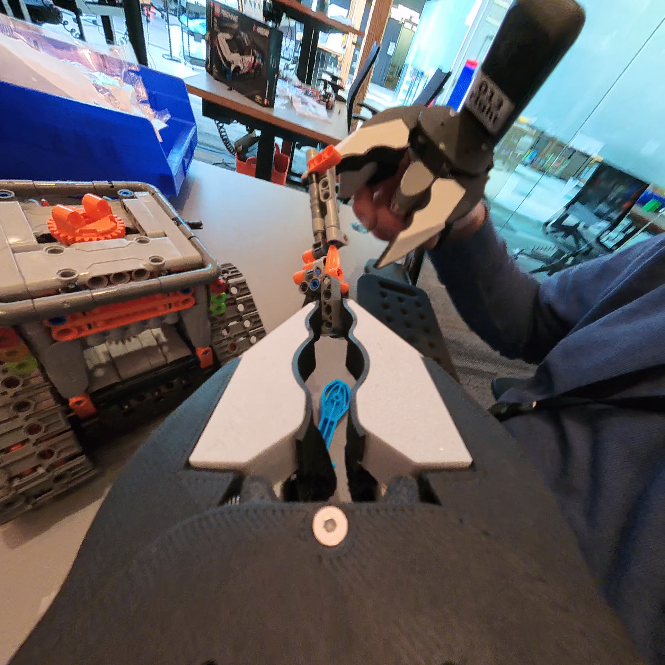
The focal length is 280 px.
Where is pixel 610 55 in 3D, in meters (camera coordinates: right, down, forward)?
(2.265, -2.251, 2.270)

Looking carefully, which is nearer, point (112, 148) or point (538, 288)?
point (112, 148)

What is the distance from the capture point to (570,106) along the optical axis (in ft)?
8.40

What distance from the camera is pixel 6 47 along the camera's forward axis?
0.23 m

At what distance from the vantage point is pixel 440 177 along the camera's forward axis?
22.9 cm

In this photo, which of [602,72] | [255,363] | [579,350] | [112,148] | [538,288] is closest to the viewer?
[255,363]

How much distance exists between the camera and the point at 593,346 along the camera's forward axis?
25.4cm

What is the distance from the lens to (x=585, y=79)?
2.43 m

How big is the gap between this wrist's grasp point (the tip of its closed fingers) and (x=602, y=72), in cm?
379.7

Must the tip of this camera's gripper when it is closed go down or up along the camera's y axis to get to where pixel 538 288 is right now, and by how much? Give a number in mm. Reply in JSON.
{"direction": "up", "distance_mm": 42}

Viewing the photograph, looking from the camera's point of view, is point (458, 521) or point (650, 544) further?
point (650, 544)

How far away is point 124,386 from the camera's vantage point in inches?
6.46

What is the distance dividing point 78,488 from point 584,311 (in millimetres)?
473

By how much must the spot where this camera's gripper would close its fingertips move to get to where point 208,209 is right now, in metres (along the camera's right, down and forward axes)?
(-0.171, -0.154, 0.233)

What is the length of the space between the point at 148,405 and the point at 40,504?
0.196 feet

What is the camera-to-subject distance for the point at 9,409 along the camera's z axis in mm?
126

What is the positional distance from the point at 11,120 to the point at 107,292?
0.31 metres

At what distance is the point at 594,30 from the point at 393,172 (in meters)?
3.86

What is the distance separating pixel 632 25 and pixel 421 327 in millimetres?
3724

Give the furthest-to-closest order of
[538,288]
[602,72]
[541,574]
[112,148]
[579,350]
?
1. [602,72]
2. [538,288]
3. [112,148]
4. [579,350]
5. [541,574]

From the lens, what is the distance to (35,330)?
10.7 centimetres

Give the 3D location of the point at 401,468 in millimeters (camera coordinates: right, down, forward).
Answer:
(16, 31, 64)

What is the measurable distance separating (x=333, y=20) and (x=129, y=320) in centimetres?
257.0

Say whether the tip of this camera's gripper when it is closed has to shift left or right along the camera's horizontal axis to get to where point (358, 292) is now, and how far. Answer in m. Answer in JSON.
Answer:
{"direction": "right", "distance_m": 0.032}

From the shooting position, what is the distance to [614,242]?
8.048ft

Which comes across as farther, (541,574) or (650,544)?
(650,544)

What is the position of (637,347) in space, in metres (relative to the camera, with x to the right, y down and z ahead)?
(0.242, 0.012, 0.222)
